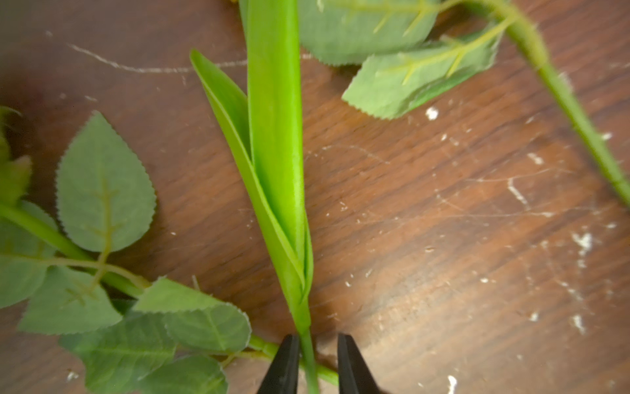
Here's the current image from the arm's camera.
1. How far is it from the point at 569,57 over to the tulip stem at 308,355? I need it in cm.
About 16.6 centimetres, straight-line.
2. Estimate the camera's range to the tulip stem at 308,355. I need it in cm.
Looks like 9.7 centimetres.
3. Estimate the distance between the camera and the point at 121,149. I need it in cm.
9.4 centimetres from the camera.
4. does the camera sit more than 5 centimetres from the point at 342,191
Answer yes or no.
yes
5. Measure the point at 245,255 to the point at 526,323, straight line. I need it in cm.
Around 13.8 centimetres.
